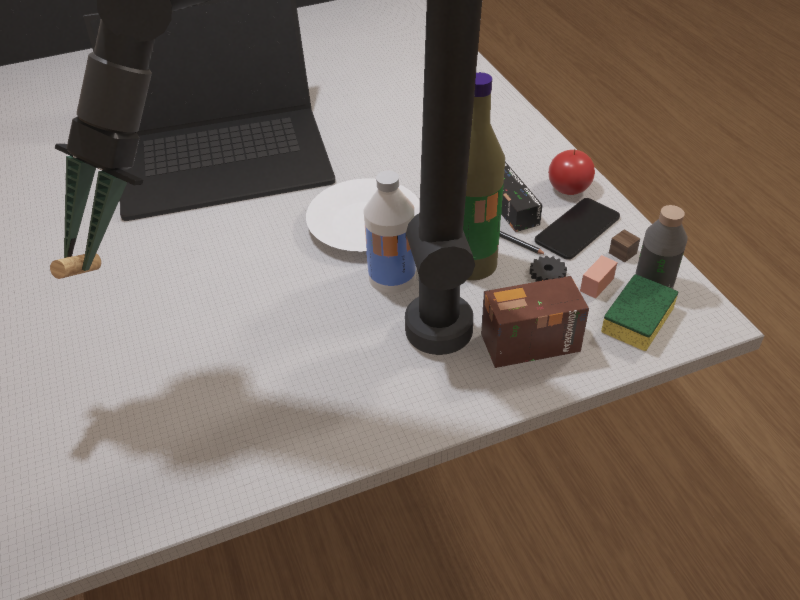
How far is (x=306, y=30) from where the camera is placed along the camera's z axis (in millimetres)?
1732

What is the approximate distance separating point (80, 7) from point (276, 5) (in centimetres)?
52.7

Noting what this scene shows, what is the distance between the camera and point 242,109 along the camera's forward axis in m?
1.449

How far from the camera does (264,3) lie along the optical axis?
4.482ft

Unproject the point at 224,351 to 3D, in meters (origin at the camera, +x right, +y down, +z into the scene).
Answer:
(-0.235, 0.069, 1.066)

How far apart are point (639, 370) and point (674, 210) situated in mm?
216

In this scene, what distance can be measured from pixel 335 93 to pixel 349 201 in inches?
13.91

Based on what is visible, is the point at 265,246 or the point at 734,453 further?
the point at 734,453

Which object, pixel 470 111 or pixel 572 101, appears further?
pixel 572 101

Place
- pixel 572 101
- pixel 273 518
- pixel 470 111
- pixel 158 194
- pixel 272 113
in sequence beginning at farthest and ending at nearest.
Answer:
pixel 572 101
pixel 272 113
pixel 158 194
pixel 273 518
pixel 470 111

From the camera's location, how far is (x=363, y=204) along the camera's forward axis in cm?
128.0

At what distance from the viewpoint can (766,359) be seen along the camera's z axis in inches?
73.31

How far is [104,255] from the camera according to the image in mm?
1214

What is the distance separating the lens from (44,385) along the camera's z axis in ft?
3.388

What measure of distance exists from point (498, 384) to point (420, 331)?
121 millimetres

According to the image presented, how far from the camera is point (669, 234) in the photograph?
3.432ft

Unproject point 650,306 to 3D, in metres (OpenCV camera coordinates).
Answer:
(0.333, 0.009, 1.058)

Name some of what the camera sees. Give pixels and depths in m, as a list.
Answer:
- cylinder [72,266]: 0.871 m
- laptop [224,111]: 1.443 m
